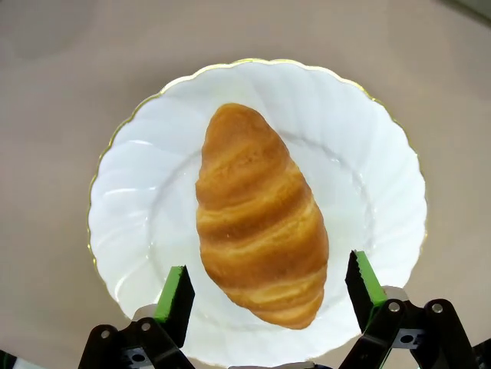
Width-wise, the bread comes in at 6.3 centimeters.
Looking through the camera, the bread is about 12.4 centimeters away.
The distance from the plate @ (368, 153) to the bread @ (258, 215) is 7.6 centimeters.
